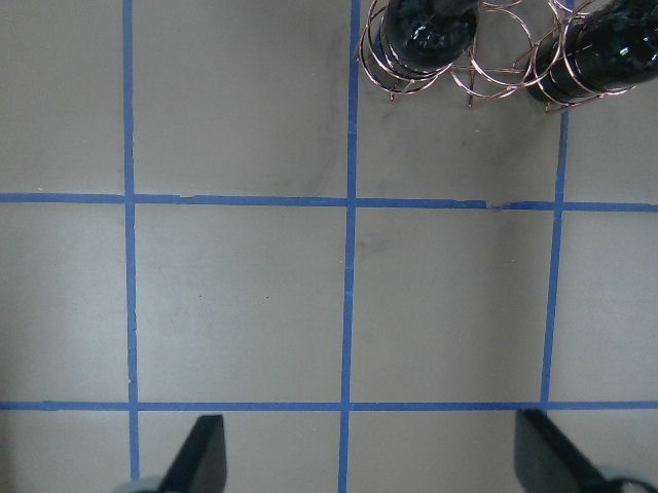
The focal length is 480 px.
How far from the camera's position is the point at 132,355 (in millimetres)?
540

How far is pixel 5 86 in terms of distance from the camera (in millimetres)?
503

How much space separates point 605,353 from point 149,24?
0.636 meters

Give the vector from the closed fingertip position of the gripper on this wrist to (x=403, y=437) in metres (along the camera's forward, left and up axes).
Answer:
(0.404, -0.070, -0.170)

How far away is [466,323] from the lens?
552 millimetres

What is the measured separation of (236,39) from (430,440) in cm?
50.6

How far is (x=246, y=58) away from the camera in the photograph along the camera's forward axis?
510mm

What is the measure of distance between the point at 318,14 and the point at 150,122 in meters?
0.215

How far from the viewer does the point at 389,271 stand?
0.542m

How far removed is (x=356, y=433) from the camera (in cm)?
56.1

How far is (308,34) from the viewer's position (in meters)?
0.510

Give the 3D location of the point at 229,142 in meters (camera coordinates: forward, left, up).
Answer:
(0.519, 0.115, 0.111)

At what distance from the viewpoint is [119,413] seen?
547 mm

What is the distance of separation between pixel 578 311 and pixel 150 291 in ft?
1.618

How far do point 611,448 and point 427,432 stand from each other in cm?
22.9

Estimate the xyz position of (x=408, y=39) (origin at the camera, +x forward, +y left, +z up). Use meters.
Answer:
(0.358, -0.055, 0.154)

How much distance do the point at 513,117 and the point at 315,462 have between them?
459mm

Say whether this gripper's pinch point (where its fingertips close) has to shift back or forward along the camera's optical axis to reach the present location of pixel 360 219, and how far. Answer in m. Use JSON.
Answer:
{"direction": "forward", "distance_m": 0.374}

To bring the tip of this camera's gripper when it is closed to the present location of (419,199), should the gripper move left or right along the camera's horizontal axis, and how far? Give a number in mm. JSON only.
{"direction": "right", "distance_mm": 85}

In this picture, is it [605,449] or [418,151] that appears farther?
[605,449]

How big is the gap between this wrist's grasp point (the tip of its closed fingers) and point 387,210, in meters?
0.390

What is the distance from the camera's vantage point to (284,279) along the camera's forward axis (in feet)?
1.764

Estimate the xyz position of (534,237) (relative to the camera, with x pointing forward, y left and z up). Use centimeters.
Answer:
(54.4, -22.8, 0.6)

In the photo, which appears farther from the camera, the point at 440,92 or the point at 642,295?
the point at 642,295
